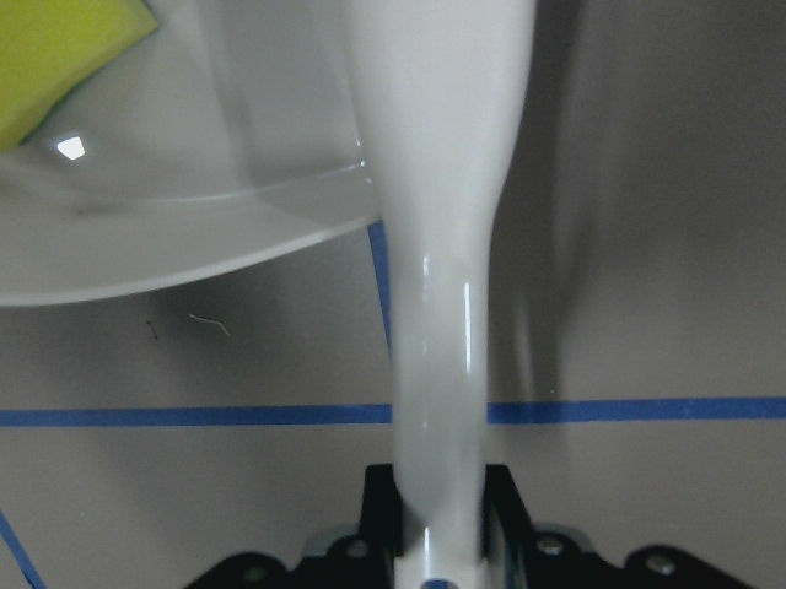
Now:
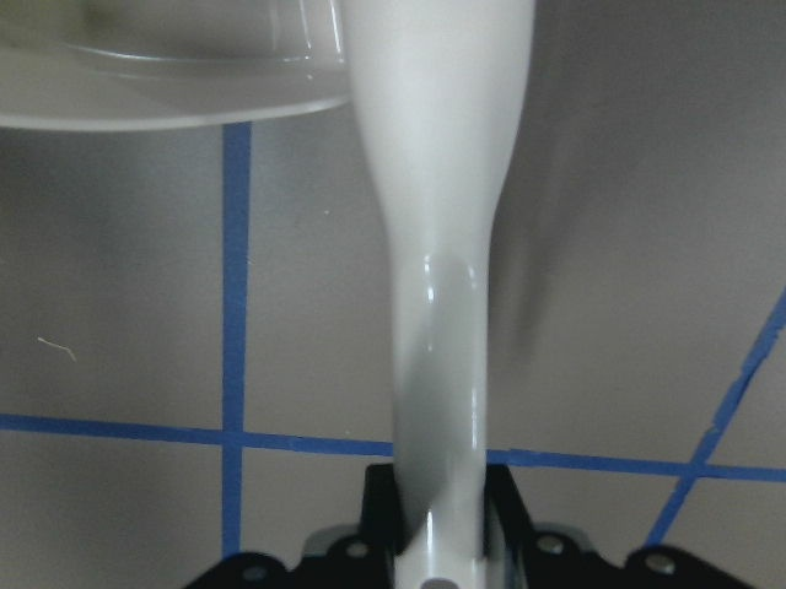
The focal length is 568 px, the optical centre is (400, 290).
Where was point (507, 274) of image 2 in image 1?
[744, 104]
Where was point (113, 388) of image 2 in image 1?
[264, 360]
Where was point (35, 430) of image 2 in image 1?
[198, 420]
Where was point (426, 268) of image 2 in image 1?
moved
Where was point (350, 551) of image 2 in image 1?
on the gripper
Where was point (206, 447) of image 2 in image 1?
[376, 424]
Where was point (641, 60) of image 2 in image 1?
out of view
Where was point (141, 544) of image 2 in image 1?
hidden
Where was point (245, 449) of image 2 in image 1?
hidden
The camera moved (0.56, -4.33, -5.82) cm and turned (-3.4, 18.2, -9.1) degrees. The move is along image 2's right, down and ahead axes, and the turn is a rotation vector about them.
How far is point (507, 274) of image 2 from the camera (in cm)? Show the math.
Match in image 1: (744, 104)
Lens distortion: small
Corrected for the turn = (744, 104) rotated by (3.4, -18.2, 9.1) degrees = (559, 130)
Disparity in y = 130 - 274 = -144 px
Pixels from centre = 130 - 290 = -160 px
Depth = (focal length * move down - pixels from centre * move ahead) / disparity = (568 * (-4.33) - (-160) * (-5.82)) / (-144) = (-2459.44 - 931.2) / (-144) = -3390.64 / (-144) = 23.5 cm
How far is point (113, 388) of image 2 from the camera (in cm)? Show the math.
Match in image 1: (264, 360)
Lens distortion: small
Corrected for the turn = (264, 360) rotated by (3.4, -18.2, 9.1) degrees = (43, 292)
Disparity in y = 292 - 388 = -96 px
Pixels from centre = 292 - 290 = 2 px
Depth = (focal length * move down - pixels from centre * move ahead) / disparity = (568 * (-4.33) - 2 * (-5.82)) / (-96) = (-2459.44 - (-11.64)) / (-96) = -2447.8 / (-96) = 25.5 cm
